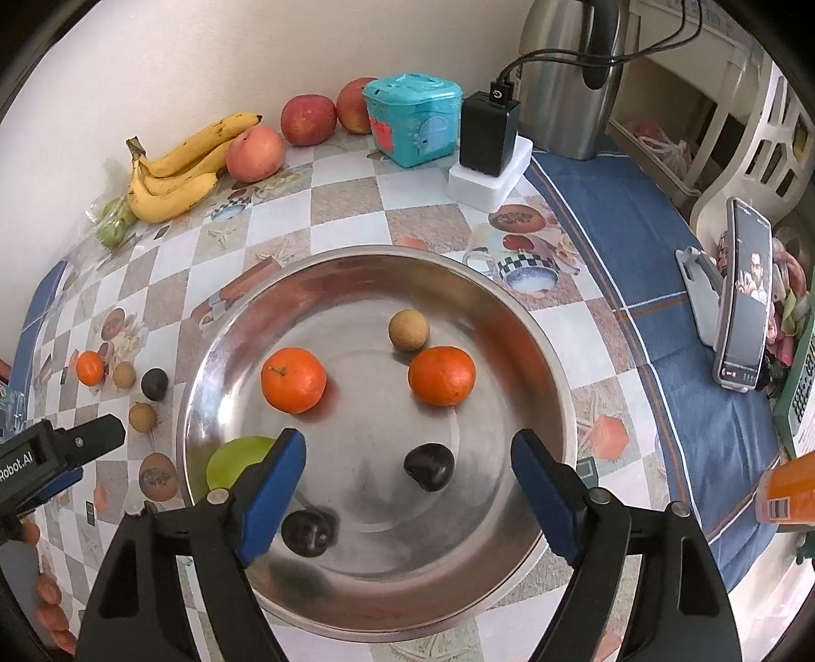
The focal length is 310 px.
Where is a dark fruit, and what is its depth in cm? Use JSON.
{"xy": [431, 463], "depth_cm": 15.4}
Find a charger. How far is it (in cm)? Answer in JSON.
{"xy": [490, 115], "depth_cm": 17.5}
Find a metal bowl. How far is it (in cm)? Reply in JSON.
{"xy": [414, 561], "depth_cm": 14.9}
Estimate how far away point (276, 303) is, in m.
0.198
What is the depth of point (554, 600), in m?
0.129
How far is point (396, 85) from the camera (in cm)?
21.4
